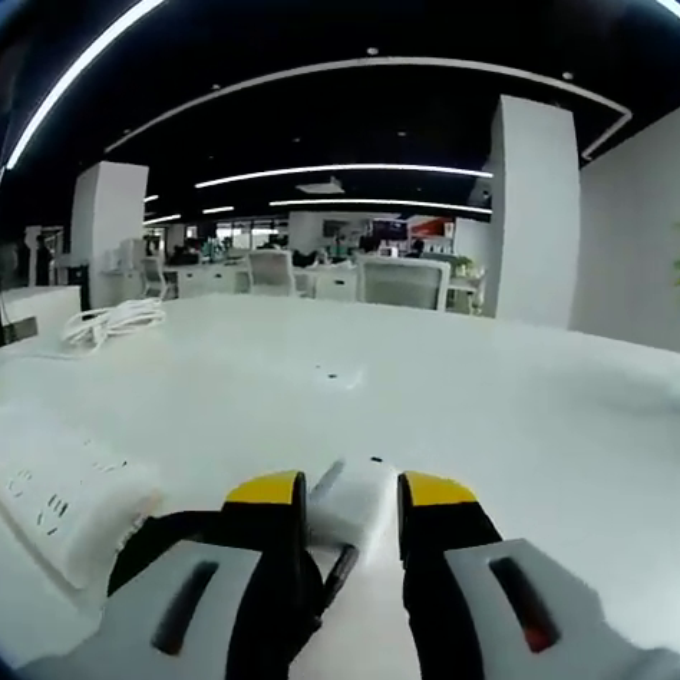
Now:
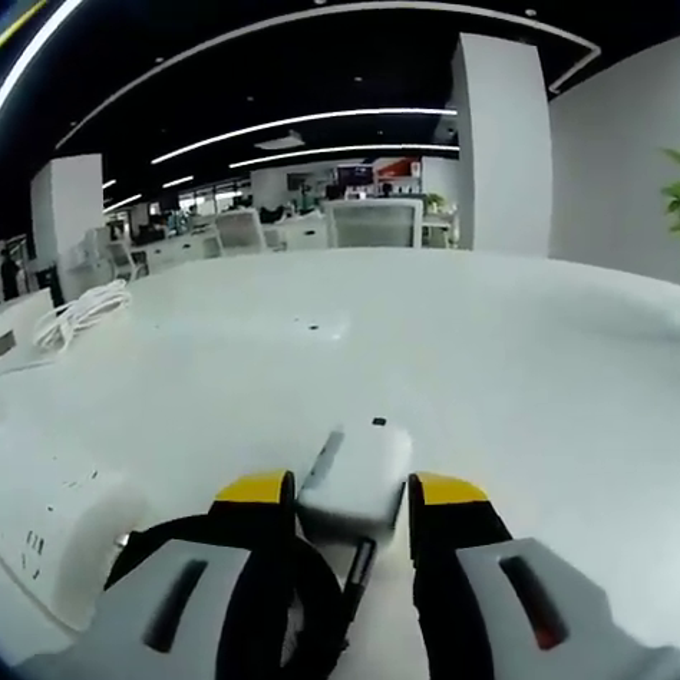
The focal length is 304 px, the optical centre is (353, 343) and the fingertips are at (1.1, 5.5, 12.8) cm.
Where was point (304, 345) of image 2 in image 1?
[320, 388]
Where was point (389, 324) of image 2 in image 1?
[401, 381]
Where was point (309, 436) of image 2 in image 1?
[313, 463]
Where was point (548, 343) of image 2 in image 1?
[548, 411]
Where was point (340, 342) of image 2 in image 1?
[353, 391]
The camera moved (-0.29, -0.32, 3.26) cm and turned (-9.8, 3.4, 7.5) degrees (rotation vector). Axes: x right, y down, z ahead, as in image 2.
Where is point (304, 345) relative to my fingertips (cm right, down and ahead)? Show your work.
Match in image 1: (320, 388)
Lens distortion: small
Corrected for the turn = (320, 388) rotated by (9.8, -3.4, -7.5) degrees = (305, 341)
Disparity in y = 341 - 345 = -4 px, too small to triangulate
Depth ≈ 29.1 cm
Right of the camera = (x - centre x) * depth / focal length = (304 - 353) * 29.1 / 304 = -4.7 cm
Down from the camera = (y - centre y) * depth / focal length = (345 - 343) * 29.1 / 304 = 0.2 cm
From the fingertips = (right, down, depth) - fingertips = (-4.7, 0.2, 29.1) - (1.1, 5.5, 12.8) = (-5.8, -5.3, 16.3) cm
If I closed now, would that point be between the fingertips? no
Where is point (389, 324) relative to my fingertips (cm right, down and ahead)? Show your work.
Match in image 1: (401, 381)
Lens distortion: small
Corrected for the turn = (401, 381) rotated by (9.8, -3.4, -7.5) degrees = (384, 324)
Disparity in x = 384 - 389 = -5 px, too small to triangulate
Depth ≈ 33.0 cm
Right of the camera = (x - centre x) * depth / focal length = (389 - 353) * 33.0 / 304 = 3.9 cm
Down from the camera = (y - centre y) * depth / focal length = (324 - 343) * 33.0 / 304 = -2.1 cm
From the fingertips = (right, down, depth) - fingertips = (3.9, -2.1, 33.0) - (1.1, 5.5, 12.8) = (2.8, -7.6, 20.2) cm
If I closed now, would that point be between the fingertips? no
